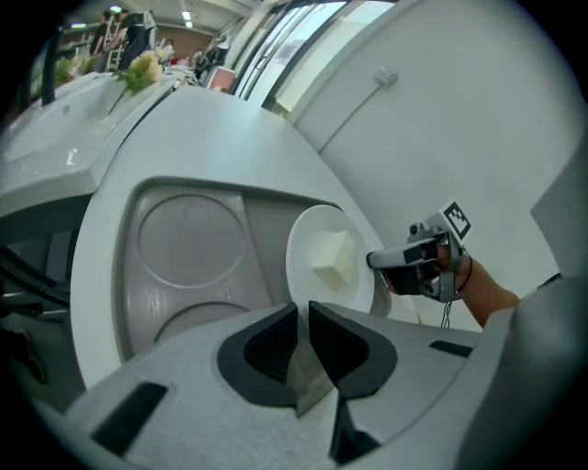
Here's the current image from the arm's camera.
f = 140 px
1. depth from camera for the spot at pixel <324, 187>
40.7 centimeters
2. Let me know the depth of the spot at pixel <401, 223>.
46.1 centimeters
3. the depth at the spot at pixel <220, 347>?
4.6 centimeters
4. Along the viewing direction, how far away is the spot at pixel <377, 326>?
6.3 centimeters
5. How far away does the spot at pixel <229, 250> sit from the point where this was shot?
13.7 centimeters
